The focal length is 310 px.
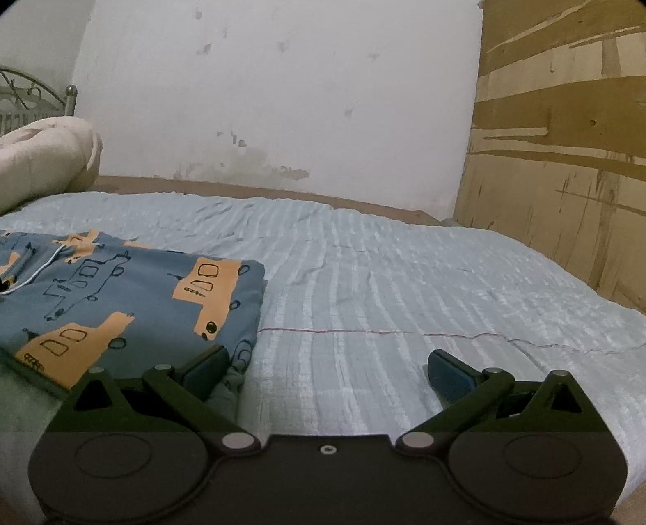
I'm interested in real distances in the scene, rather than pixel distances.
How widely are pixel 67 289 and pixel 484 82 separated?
1.633 m

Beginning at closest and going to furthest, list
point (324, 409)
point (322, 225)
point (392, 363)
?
point (324, 409)
point (392, 363)
point (322, 225)

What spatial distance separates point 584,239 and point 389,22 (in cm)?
130.7

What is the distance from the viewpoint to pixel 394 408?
0.391 feet

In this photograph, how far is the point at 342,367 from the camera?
0.487 feet

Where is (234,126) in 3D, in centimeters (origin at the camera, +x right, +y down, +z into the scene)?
(-42.2, -65.6, 133.3)

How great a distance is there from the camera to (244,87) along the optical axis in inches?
50.01

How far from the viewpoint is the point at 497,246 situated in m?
0.530

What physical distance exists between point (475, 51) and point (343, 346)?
5.610ft

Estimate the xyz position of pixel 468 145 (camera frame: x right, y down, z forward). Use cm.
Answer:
(70.9, -57.9, 131.1)

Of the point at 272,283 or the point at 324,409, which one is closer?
the point at 324,409

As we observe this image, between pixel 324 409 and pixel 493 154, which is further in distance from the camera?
pixel 493 154

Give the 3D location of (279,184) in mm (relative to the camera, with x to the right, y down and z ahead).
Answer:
(-208, -374, 1427)

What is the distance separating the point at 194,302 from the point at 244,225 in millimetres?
259

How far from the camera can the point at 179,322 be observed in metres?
0.162

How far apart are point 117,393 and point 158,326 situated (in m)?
0.095

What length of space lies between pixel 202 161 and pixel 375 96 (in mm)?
890

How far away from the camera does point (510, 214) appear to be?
93.7cm

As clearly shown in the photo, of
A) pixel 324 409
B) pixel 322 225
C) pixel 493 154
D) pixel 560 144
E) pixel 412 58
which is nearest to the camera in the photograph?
pixel 324 409

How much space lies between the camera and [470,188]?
1.275 metres

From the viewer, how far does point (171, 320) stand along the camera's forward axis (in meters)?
0.162

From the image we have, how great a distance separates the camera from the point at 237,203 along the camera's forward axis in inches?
22.41

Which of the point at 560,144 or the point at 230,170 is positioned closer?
the point at 560,144
